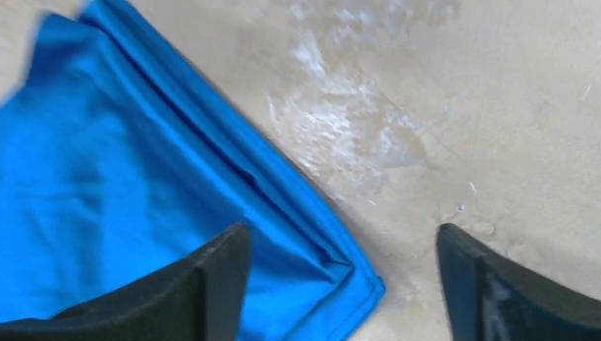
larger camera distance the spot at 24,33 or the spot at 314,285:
the spot at 24,33
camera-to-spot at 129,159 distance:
0.272 m
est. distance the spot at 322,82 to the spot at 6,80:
0.219 m
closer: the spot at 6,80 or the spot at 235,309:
the spot at 235,309
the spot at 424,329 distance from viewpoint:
0.224 m
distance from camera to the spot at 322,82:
0.250 m
